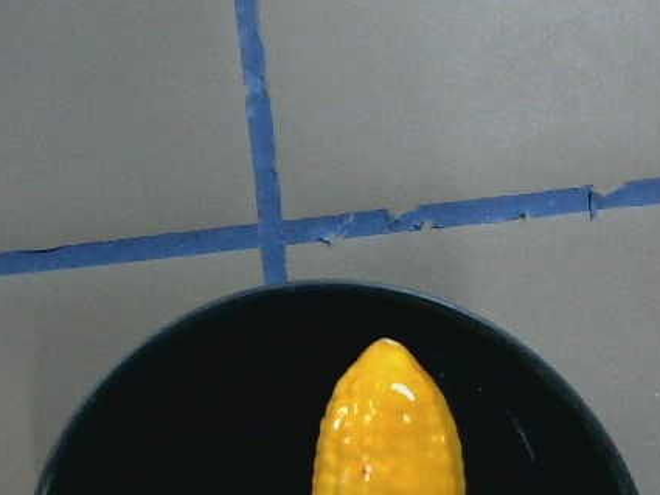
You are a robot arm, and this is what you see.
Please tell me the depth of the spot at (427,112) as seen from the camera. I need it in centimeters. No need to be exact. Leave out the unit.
29
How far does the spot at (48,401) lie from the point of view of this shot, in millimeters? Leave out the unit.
293
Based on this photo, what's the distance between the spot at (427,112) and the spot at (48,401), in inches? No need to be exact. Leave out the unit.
8
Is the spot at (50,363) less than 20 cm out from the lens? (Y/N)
N.
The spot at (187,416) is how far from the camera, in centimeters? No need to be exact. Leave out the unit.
27
